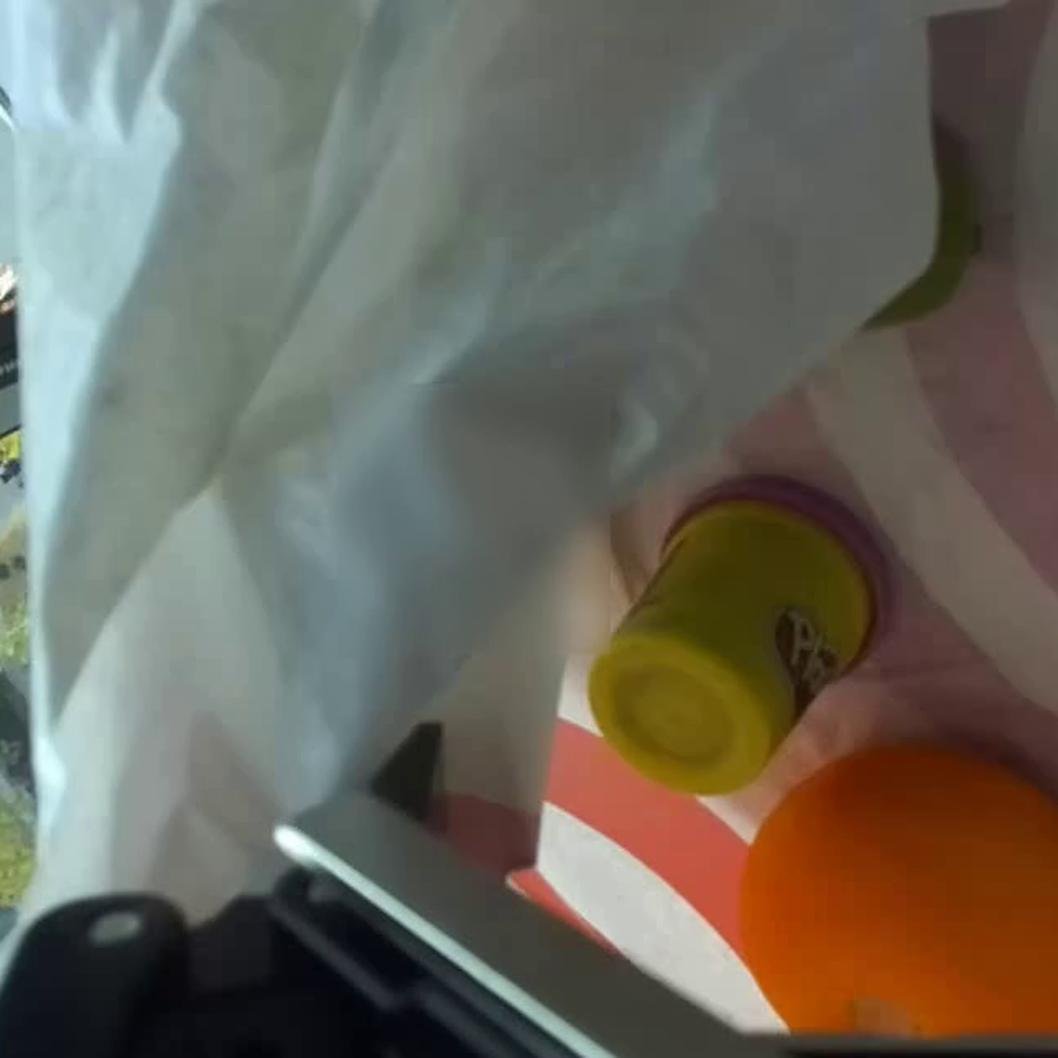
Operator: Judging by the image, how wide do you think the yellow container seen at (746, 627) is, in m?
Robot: 0.039 metres
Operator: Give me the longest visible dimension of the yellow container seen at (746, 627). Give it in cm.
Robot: 6.7 centimetres
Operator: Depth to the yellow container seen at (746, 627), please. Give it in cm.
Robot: 22.4 centimetres
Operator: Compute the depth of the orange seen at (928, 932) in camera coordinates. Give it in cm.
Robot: 23.1 centimetres
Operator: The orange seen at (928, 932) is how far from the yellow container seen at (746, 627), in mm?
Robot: 69 millimetres
